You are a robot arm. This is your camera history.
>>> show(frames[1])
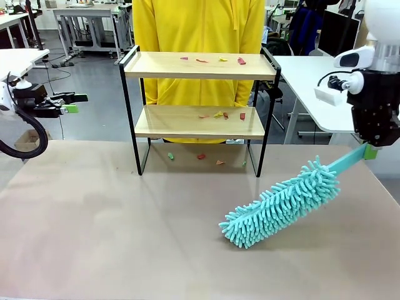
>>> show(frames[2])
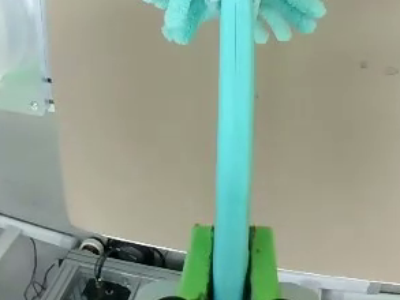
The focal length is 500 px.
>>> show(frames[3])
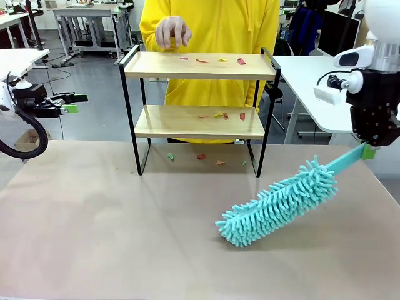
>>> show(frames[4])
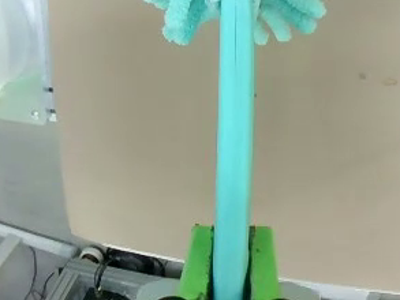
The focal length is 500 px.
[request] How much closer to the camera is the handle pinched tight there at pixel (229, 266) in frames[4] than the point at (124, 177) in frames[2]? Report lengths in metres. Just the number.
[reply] 0.350
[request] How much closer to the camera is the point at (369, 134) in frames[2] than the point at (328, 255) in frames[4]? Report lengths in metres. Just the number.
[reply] 0.072
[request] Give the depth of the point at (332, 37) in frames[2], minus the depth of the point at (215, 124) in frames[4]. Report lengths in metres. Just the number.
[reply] -0.068
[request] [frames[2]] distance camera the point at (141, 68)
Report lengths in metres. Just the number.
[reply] 0.416
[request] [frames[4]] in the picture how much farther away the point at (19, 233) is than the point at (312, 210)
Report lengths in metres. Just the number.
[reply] 1.112
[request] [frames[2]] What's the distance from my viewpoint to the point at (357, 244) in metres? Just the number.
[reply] 0.444
